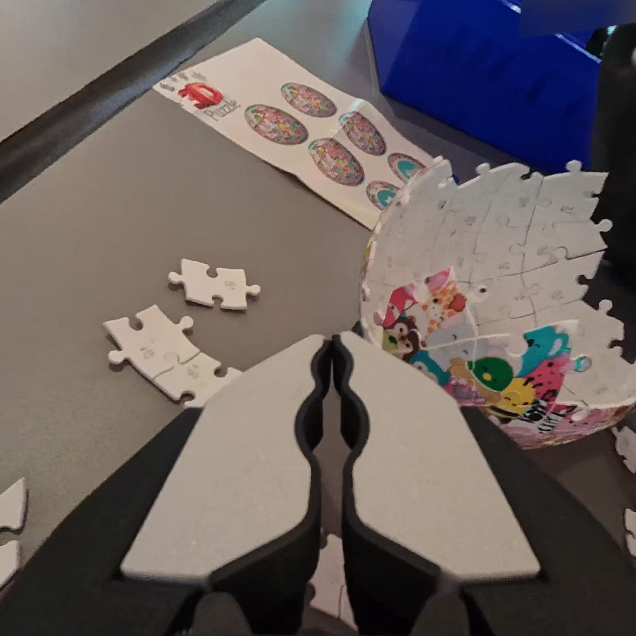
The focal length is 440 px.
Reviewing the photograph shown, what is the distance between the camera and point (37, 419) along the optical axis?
5.98 inches

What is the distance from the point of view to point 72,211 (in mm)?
215

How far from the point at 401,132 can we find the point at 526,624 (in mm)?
413

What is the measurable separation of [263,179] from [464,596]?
0.27 metres

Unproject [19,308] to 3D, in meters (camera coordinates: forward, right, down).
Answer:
(0.175, -0.115, -0.002)

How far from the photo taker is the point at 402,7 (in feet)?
1.38

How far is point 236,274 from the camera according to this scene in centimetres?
22.5

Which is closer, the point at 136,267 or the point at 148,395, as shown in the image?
the point at 148,395

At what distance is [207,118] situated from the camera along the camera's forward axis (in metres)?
0.30

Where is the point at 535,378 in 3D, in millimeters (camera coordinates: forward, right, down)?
(131, 68, 20)

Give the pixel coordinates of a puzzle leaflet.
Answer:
(295, 121)

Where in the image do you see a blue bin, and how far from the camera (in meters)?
[464,48], 0.403 meters

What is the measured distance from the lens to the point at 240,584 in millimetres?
61

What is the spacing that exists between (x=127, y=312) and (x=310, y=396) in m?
0.12

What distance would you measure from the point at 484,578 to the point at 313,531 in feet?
0.09

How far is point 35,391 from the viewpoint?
0.16 m

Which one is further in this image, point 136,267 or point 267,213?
point 267,213

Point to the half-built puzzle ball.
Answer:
[509,244]

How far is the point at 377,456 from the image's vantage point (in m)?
0.08
